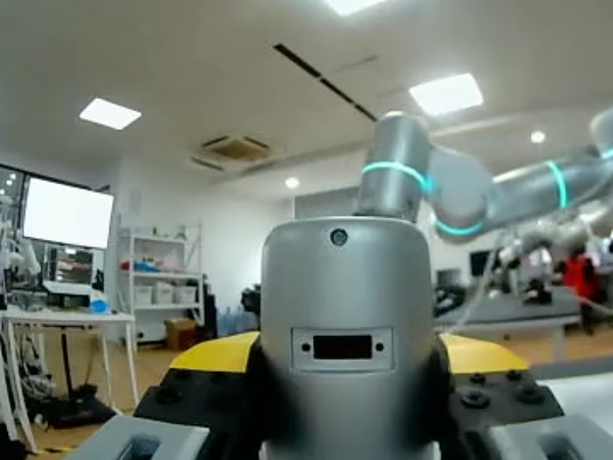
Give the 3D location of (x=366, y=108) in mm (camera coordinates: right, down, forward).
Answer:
(603, -1235, 3485)

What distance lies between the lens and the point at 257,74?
9.357 ft

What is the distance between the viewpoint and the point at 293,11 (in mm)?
2080

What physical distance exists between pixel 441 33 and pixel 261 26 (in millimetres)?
1330

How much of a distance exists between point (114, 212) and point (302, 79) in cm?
321.5

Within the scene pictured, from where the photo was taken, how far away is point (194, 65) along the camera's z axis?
2.676m

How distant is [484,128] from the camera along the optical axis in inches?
144.40

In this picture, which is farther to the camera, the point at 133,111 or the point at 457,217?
the point at 133,111

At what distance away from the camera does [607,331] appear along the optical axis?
2905 millimetres

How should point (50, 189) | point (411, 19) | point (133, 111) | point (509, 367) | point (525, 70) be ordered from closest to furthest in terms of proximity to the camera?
point (509, 367) → point (50, 189) → point (411, 19) → point (525, 70) → point (133, 111)

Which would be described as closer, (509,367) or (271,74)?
(509,367)

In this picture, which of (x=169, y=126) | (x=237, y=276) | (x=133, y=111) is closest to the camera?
(x=133, y=111)

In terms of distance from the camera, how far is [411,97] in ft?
10.636

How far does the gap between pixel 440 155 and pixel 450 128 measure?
3675 mm

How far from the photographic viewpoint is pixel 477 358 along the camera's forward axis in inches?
3.34

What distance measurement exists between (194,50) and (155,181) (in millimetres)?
2873

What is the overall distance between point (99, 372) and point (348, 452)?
144.13 inches

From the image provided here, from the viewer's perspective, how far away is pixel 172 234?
16.460ft

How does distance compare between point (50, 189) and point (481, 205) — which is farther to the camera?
point (50, 189)

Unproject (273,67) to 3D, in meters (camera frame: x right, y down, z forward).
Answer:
(-0.303, -1.329, 2.765)

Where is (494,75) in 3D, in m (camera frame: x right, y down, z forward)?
(1.682, -1.371, 2.717)

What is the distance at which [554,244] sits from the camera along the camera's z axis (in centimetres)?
135.3

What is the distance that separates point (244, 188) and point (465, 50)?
162.03 inches
